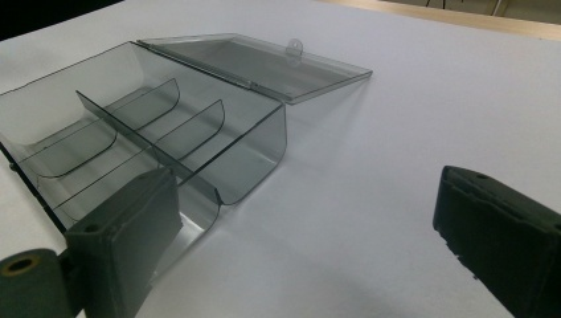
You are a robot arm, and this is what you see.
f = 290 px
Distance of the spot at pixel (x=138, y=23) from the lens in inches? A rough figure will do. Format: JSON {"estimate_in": 17}
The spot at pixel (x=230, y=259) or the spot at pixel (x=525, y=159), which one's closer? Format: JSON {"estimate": "spot at pixel (x=230, y=259)"}
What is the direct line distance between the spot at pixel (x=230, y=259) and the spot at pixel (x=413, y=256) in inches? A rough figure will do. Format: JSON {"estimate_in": 4}
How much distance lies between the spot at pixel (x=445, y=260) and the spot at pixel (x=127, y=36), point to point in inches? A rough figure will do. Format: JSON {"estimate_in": 17}
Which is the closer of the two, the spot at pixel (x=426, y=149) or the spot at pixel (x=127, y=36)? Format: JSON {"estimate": "spot at pixel (x=426, y=149)"}
